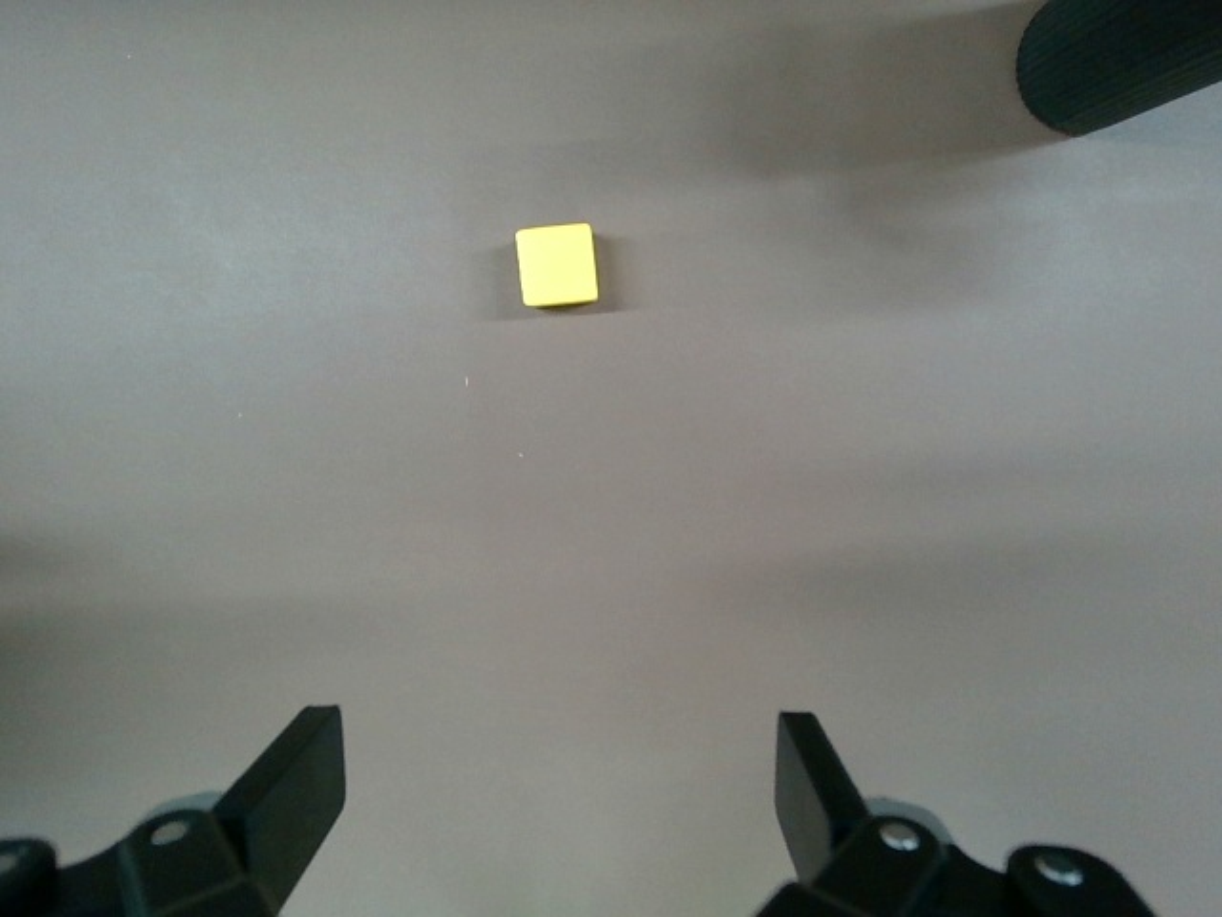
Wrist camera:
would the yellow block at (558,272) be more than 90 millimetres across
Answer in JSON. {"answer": false}
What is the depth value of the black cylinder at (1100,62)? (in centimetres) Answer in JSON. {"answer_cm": 42.3}
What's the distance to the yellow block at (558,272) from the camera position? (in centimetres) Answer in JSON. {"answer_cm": 48.9}
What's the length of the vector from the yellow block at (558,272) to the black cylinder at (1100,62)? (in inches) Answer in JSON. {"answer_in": 13.5}
